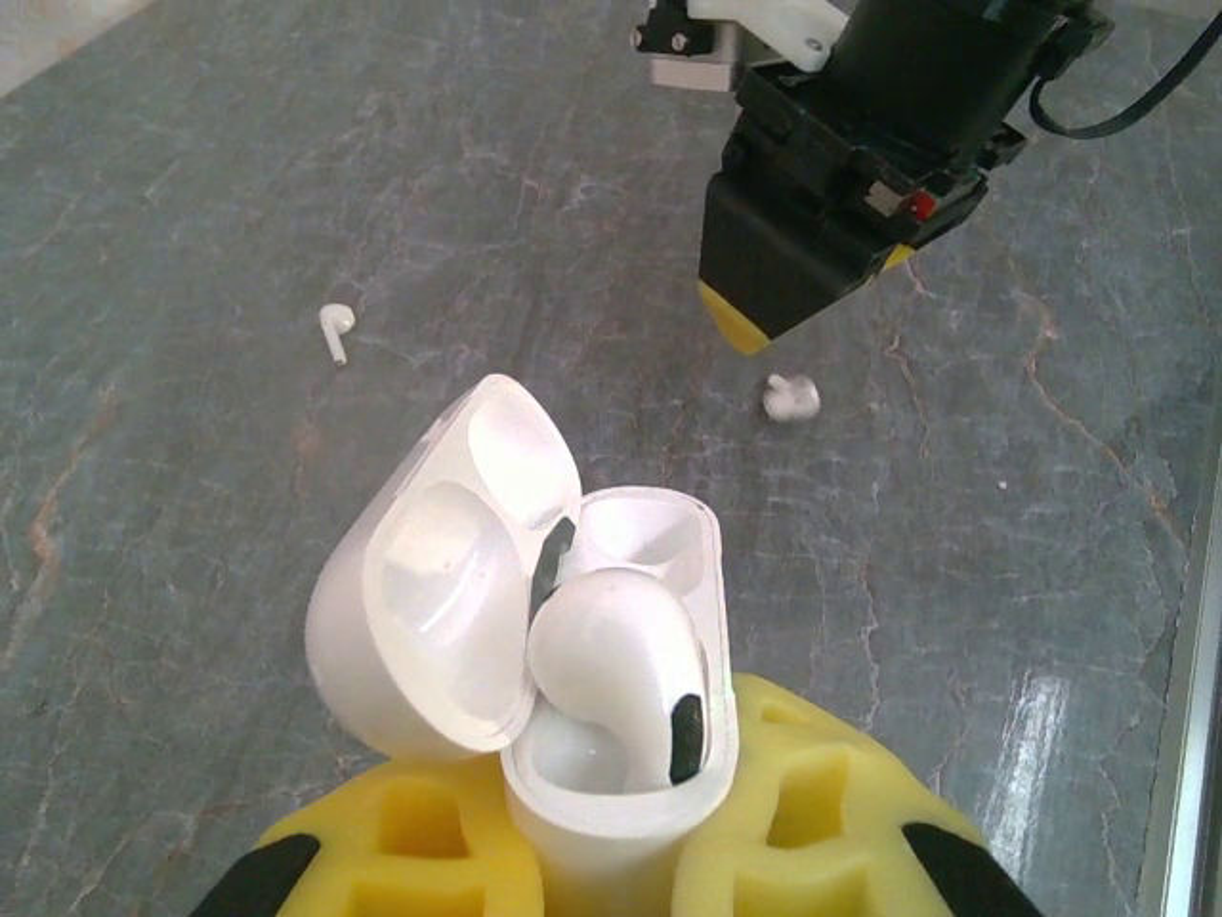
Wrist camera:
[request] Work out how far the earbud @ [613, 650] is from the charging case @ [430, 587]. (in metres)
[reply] 0.017 metres
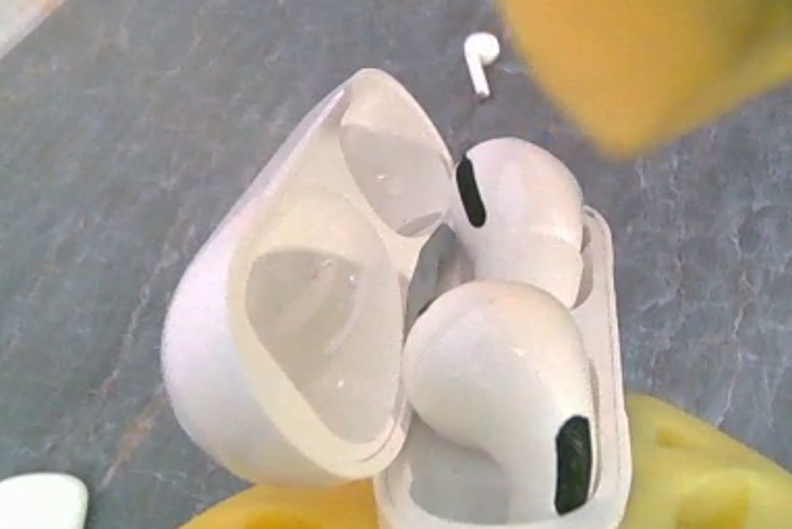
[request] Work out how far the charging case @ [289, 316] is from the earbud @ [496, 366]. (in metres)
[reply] 0.016 metres
